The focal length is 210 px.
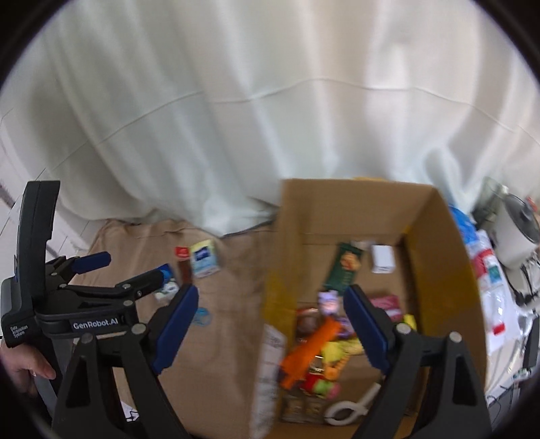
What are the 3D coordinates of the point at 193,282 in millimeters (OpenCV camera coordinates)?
(-142, 107, 364)

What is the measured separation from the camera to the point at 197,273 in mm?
358

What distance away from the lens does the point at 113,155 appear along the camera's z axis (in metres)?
0.28

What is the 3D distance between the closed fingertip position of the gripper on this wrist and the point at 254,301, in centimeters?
22.3

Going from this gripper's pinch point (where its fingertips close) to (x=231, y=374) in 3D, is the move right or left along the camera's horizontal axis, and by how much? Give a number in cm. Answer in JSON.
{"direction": "left", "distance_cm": 6.0}

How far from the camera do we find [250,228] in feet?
1.42

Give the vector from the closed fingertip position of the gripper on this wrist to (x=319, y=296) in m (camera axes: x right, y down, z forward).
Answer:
(0.076, 0.073, 0.174)

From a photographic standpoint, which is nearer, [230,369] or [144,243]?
[230,369]

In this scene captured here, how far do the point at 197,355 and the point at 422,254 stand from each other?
39.2 cm

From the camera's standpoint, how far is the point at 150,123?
0.879ft

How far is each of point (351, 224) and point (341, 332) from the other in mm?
166

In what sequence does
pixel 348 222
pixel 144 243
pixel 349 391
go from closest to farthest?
pixel 349 391
pixel 348 222
pixel 144 243

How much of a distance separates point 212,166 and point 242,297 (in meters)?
0.23

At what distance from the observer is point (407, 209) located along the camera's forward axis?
26.7 cm

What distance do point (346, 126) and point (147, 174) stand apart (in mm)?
357

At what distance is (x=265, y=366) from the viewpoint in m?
0.17

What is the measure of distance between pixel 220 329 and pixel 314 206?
246mm

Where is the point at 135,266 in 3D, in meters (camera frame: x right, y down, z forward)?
(-0.301, 0.093, 0.395)

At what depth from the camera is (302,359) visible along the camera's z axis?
220 millimetres

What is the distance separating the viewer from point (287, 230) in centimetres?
26.1

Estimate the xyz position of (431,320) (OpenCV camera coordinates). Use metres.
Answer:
(0.235, 0.138, 0.209)

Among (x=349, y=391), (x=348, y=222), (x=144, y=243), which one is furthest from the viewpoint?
(x=144, y=243)

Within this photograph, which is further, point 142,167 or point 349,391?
point 142,167

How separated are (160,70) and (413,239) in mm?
467

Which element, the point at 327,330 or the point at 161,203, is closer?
the point at 327,330

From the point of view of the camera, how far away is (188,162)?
13.43 inches

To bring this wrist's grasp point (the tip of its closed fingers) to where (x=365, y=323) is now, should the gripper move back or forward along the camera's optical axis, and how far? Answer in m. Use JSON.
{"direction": "back", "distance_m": 0.048}
